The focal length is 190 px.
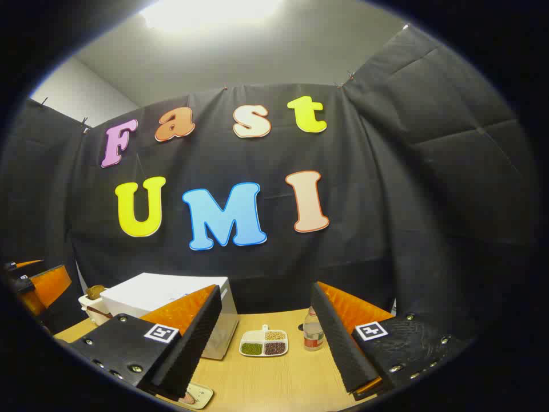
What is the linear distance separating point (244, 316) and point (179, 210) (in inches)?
23.35

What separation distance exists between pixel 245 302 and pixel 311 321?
18.36 inches

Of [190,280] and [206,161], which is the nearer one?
[190,280]

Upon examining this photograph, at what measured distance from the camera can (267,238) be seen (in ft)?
2.506

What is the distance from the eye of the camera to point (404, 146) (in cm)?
55.4

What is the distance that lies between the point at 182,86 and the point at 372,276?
2.624m

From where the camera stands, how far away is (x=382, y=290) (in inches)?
28.10

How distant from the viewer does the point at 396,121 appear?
0.549m

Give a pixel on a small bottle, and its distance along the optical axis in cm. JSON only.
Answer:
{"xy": [313, 332], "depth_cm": 35.8}

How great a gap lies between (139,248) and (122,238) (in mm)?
128

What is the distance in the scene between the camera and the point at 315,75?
88.5cm

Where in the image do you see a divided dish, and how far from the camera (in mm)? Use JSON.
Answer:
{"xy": [264, 343], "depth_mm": 434}

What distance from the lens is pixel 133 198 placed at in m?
0.708

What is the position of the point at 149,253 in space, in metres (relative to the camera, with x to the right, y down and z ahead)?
(-0.601, 0.260, 0.703)

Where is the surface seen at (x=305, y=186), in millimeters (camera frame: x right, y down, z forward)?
(134, -98, 784)

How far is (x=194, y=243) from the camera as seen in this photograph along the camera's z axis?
0.736 metres

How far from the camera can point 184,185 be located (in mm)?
752

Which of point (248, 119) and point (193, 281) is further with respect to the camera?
point (248, 119)
